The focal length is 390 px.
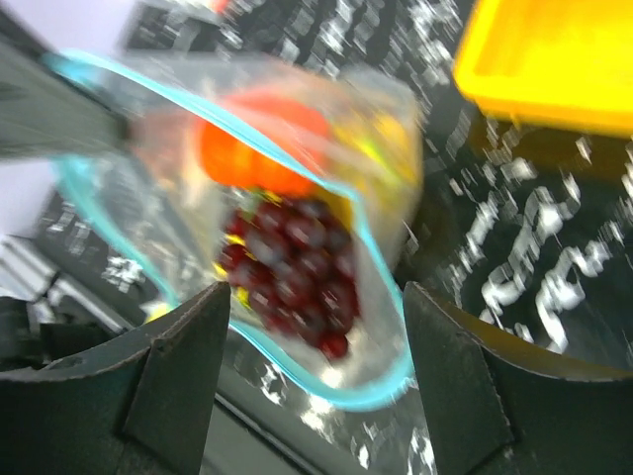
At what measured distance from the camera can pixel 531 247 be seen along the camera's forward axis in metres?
0.312

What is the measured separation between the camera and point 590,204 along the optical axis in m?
0.301

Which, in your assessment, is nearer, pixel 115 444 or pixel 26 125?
pixel 115 444

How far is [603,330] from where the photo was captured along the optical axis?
28.0 centimetres

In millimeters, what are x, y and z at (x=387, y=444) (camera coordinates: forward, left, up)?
(327, -57, -172)

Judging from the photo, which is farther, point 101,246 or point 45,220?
point 45,220

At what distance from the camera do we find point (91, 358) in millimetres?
78

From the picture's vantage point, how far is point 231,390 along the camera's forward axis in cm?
40.5

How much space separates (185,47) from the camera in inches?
21.82

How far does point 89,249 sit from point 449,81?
0.516 meters

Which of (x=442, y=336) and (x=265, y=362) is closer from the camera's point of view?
(x=442, y=336)

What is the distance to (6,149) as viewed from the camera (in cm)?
14.0

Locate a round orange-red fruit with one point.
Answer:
(235, 161)

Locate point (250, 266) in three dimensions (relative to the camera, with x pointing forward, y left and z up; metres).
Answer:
(0.235, 0.042, -0.015)

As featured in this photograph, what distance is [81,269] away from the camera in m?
0.548

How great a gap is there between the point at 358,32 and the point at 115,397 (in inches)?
17.94

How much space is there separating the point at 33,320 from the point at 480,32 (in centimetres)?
51.3

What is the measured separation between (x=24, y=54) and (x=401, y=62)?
0.348 meters
